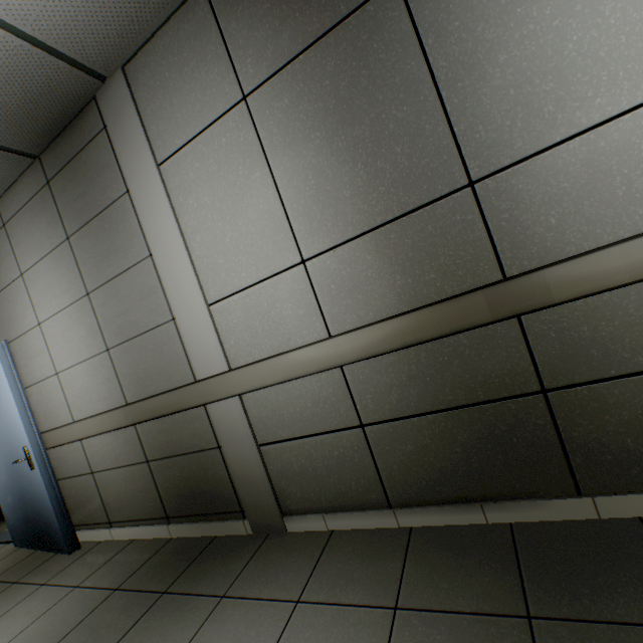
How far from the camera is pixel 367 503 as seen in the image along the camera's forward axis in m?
1.91

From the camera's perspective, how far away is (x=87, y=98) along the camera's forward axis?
2.28 meters

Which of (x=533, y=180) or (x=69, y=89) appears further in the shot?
(x=69, y=89)

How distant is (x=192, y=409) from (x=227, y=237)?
50.0 inches

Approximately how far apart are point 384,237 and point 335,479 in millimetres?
1457

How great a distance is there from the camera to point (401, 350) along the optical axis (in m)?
1.70

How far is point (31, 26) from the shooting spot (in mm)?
1752

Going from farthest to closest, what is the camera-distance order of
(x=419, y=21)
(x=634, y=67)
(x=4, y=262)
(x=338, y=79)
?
(x=4, y=262), (x=338, y=79), (x=419, y=21), (x=634, y=67)

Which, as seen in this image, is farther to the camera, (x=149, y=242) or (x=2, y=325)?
(x=2, y=325)

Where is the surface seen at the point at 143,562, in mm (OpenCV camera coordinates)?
(-1337, 1804, 2410)

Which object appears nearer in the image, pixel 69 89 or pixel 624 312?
pixel 624 312

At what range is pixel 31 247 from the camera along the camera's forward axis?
287 centimetres

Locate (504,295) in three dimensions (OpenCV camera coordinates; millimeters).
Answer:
(816, -114, 1432)

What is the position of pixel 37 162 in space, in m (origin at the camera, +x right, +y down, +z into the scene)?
(-2.35, -1.32, 2.67)

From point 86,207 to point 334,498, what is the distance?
280 cm

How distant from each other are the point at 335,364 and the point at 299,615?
1177mm

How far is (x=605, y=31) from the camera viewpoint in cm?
122

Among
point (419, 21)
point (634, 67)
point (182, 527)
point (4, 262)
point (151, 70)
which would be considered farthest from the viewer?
point (4, 262)

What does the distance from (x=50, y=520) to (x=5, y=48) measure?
12.0 feet

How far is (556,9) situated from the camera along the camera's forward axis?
1.27m

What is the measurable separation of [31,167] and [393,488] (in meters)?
3.73

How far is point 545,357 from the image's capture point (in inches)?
57.0

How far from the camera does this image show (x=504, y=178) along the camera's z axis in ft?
4.64
